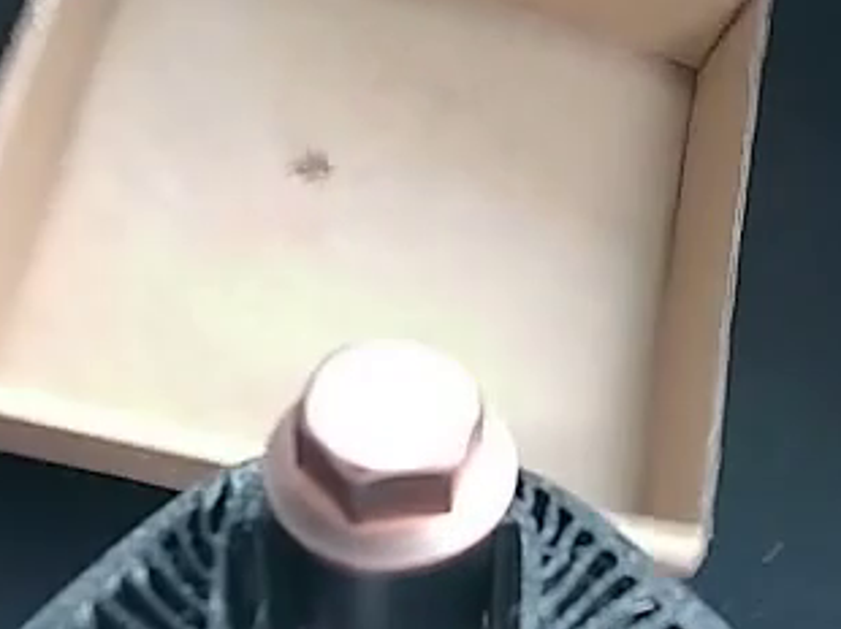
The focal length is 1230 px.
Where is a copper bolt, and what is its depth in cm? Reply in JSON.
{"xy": [392, 424], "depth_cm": 11.1}
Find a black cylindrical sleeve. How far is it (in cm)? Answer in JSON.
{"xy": [375, 627], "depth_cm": 11.8}
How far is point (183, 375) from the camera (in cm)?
27.1
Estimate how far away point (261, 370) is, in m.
0.276
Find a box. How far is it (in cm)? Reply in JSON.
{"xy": [356, 188], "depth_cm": 29.6}
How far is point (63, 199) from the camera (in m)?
0.280
